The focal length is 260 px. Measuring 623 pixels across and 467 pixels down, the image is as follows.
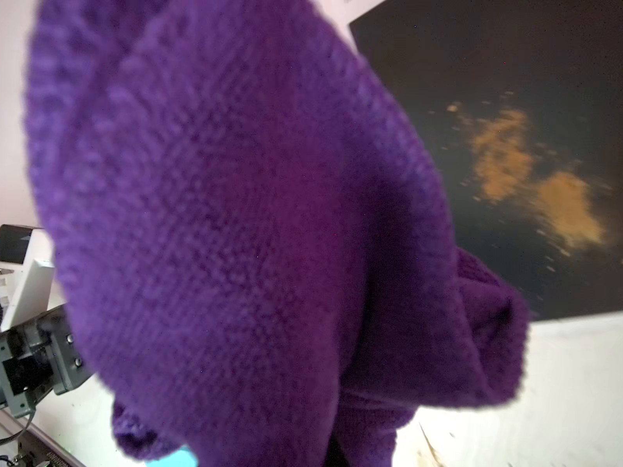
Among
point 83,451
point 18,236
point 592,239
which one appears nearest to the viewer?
point 592,239

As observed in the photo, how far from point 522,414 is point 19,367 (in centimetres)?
37.4

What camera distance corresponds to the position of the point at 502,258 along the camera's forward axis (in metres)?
0.17

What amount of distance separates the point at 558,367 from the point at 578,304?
37 mm

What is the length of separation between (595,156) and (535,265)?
0.06 meters

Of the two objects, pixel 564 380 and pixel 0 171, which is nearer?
pixel 564 380

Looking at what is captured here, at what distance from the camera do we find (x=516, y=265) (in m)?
0.17

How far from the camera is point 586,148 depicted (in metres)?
0.16

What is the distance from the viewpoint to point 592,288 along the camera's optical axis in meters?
0.16

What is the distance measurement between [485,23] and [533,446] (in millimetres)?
244

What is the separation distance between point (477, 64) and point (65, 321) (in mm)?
369

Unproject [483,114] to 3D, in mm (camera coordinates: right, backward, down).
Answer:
(105, -174, -69)

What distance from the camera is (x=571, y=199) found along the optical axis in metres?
0.16

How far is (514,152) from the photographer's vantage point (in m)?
0.17

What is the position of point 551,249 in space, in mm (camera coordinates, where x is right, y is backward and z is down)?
(139, -168, 9)

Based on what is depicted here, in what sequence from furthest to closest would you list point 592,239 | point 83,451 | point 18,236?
point 83,451
point 18,236
point 592,239

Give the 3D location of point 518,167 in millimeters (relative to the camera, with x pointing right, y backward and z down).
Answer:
(123, -170, -37)

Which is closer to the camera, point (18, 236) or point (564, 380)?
point (564, 380)

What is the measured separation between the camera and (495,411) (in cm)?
18.1

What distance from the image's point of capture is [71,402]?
1.073ft

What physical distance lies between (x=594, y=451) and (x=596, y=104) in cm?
18.2

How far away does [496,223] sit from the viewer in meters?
0.17
